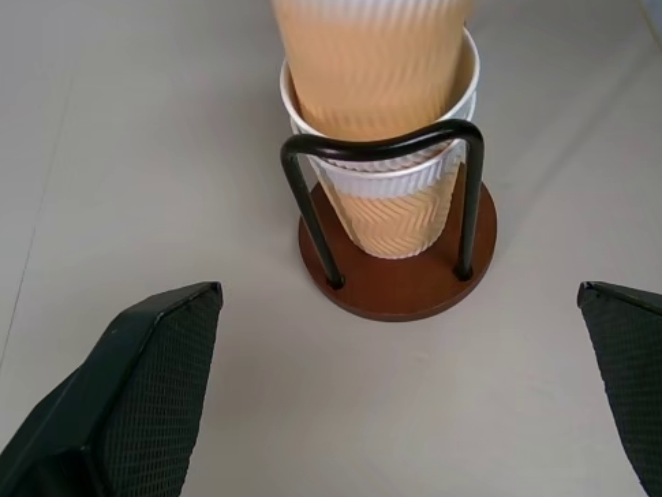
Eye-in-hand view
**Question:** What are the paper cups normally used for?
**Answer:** Holding beverages for drinking

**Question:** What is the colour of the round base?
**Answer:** The round base is reddish-brown.

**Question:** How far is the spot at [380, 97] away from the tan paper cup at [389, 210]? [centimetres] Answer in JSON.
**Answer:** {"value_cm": 6.1}

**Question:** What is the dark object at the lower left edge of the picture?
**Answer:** A gripper finger

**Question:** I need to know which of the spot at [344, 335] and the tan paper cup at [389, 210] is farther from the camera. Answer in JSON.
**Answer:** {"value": "spot at [344, 335]"}

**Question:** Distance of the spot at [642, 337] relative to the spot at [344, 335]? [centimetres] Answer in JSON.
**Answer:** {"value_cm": 19.3}

